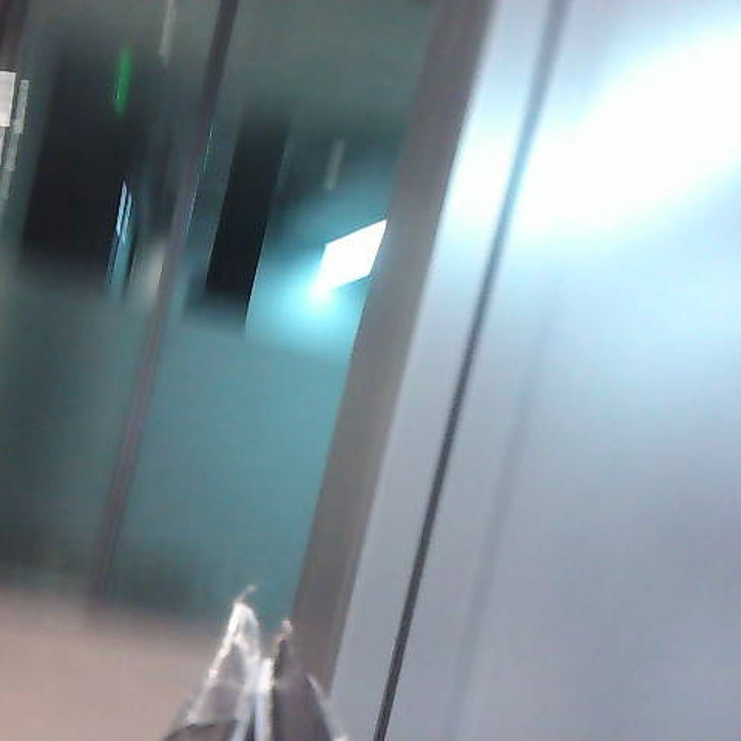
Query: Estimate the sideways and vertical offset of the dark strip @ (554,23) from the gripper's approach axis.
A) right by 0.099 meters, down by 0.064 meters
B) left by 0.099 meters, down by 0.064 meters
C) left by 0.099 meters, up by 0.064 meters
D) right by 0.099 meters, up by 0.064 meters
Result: D
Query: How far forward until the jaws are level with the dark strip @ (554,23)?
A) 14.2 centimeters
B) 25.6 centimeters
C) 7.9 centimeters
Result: B
